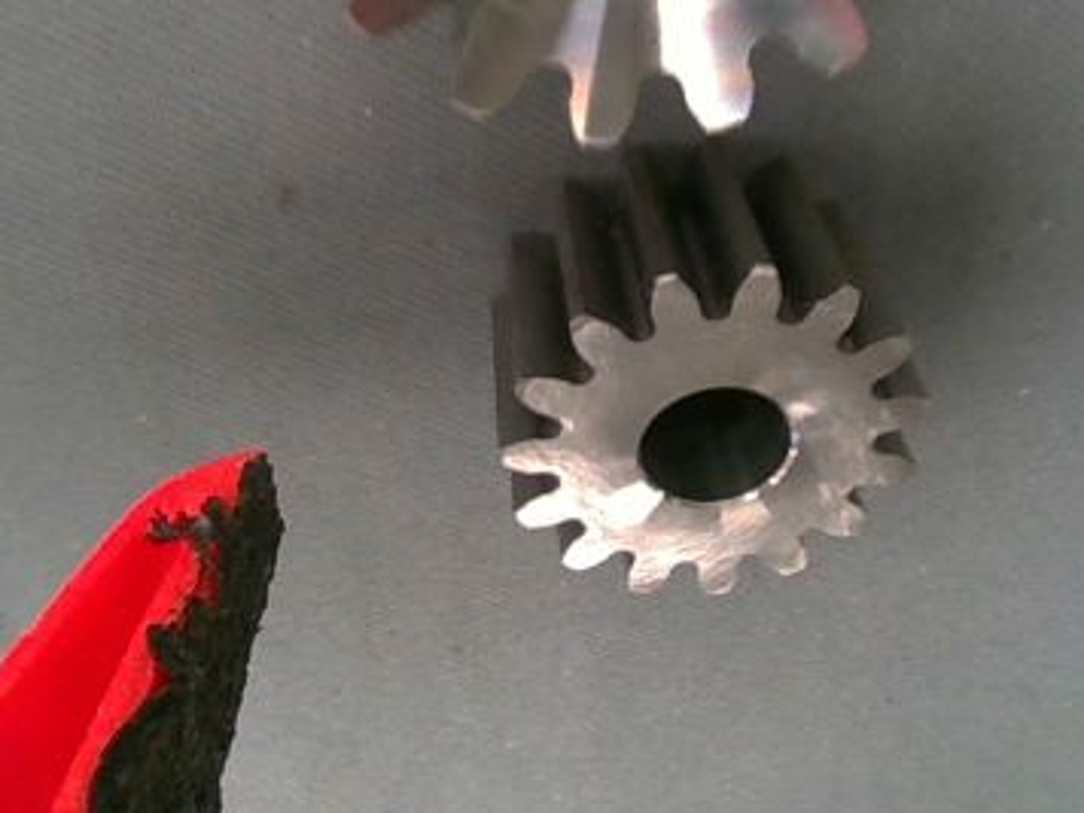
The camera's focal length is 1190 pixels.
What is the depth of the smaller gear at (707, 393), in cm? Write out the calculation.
Real span: about 4.9 cm
Edge pixels: (683, 150), (727, 589)
Apparent span = sqrt((727 - 683)^2 + (589 - 150)^2) = 441 px
Distance = focal length * real span / apparent span = 1190 * 4.9 / 441 = 13.2 cm
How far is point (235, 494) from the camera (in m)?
0.091
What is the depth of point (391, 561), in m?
0.160
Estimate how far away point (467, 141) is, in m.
0.127
